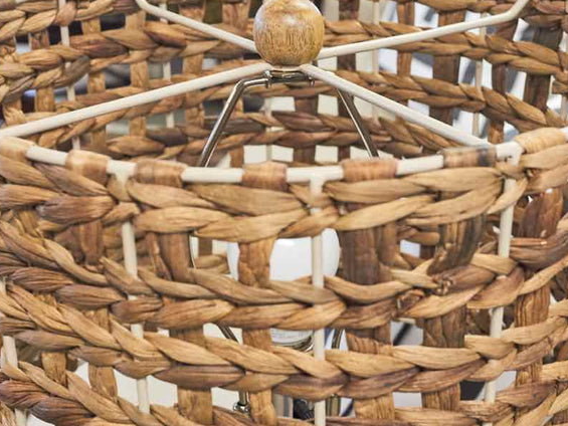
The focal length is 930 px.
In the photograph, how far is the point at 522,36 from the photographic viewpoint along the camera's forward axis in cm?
98

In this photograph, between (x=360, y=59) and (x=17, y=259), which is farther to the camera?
(x=360, y=59)

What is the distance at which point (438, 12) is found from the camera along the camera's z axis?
702 mm

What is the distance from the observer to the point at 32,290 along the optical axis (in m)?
0.39

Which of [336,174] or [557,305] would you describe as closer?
[336,174]

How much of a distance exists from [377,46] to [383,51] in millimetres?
703

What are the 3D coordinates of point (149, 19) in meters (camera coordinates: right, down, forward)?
(-0.10, -0.15, 0.72)

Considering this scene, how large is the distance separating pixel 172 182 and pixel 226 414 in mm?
105

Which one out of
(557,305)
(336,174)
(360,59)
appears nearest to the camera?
(336,174)

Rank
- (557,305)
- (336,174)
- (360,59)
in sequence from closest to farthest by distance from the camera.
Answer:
(336,174)
(557,305)
(360,59)

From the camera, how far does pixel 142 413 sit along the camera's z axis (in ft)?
1.29

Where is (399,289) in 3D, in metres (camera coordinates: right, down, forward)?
(0.05, 0.03, 0.36)

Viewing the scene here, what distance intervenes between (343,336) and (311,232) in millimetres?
409

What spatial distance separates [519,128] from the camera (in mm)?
681

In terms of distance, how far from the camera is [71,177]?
0.35m

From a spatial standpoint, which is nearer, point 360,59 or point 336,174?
point 336,174

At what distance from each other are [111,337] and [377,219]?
0.12 metres

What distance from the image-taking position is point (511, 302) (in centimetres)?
38

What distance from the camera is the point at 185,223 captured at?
0.35m

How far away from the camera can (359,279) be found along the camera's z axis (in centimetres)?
36

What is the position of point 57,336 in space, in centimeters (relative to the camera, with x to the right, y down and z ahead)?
(-9, 5, 39)

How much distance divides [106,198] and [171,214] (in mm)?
28

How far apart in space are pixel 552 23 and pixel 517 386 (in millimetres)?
305
